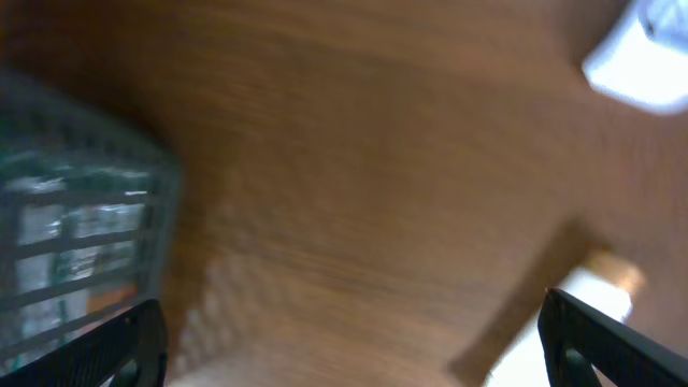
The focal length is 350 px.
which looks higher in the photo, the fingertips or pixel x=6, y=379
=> the fingertips
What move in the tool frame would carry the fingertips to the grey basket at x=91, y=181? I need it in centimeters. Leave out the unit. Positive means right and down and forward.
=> [-25.2, 6.7, 24.3]
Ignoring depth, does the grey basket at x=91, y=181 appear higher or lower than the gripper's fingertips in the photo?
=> higher
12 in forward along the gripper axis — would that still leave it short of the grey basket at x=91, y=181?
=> no
